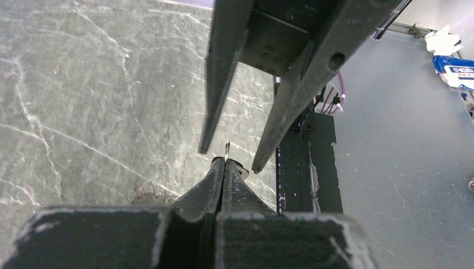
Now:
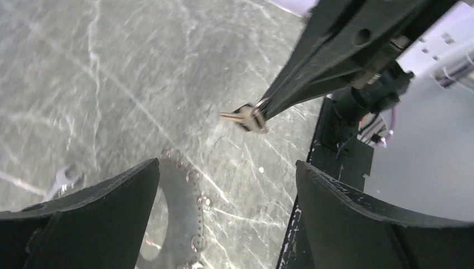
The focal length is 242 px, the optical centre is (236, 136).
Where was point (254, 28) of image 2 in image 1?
[188, 37]
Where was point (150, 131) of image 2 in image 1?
[116, 173]
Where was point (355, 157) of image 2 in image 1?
[318, 130]
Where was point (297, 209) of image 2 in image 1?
[280, 198]
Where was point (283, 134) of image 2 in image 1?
[246, 131]
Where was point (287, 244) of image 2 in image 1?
hidden
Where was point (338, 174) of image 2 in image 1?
[308, 151]
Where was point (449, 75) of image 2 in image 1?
[379, 27]
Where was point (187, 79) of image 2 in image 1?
[137, 109]
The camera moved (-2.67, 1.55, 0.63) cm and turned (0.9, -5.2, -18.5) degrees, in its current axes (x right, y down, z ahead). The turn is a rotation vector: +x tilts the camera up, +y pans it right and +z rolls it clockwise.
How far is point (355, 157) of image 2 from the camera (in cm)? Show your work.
Match in image 1: (318, 130)
Lens distortion: small
Corrected for the turn = (318, 130) rotated by (-0.9, 5.2, 18.5) degrees = (340, 164)
Parallax in x = 340 − 355 = -15 px
Pixels from centre = 340 − 236 = 104 px
Depth = (focal length × move right − pixels from centre × move ahead) ÷ parallax = (242 × (-2.67) − 104 × 0.63) ÷ (-15) = (-646.14 − 65.52) ÷ (-15) = -711.66 ÷ (-15) = 47.4 cm
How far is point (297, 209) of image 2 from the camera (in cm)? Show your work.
Match in image 1: (280, 198)
Lens distortion: small
Corrected for the turn = (280, 198) rotated by (-0.9, 5.2, 18.5) degrees = (280, 218)
Parallax in x = 280 − 297 = -17 px
Pixels from centre = 280 − 236 = 44 px
Depth = (focal length × move right − pixels from centre × move ahead) ÷ parallax = (242 × (-2.67) − 44 × 0.63) ÷ (-17) = (-646.14 − 27.72) ÷ (-17) = -673.86 ÷ (-17) = 39.6 cm
